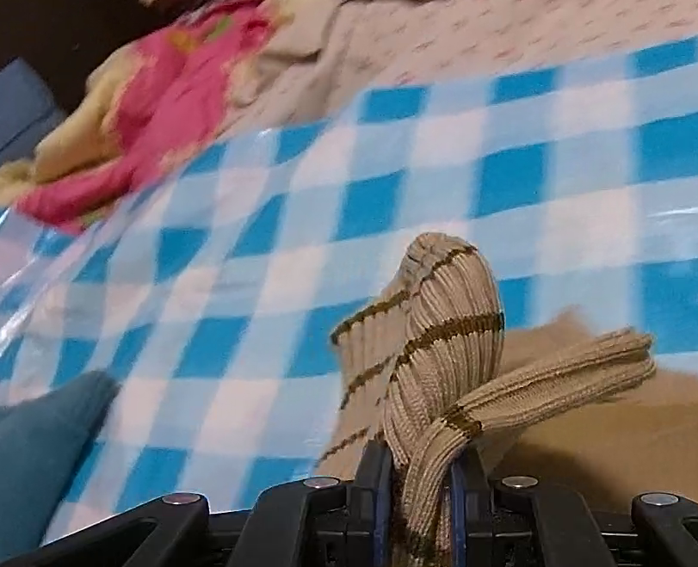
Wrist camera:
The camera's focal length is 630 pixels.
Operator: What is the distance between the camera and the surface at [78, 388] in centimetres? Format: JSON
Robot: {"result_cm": 49.1}
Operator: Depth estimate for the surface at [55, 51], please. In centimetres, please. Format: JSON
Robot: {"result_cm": 124.6}
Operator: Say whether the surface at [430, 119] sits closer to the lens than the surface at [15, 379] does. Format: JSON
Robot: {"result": true}
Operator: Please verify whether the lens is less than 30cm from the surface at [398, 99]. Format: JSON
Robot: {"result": false}
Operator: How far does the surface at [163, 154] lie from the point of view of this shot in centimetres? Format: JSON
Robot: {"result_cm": 82.0}
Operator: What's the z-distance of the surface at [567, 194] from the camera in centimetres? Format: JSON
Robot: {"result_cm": 37.6}
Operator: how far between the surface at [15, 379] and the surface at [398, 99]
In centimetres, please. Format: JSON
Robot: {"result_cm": 48.8}
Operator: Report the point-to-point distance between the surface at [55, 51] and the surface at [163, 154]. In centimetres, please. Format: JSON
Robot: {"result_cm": 68.0}
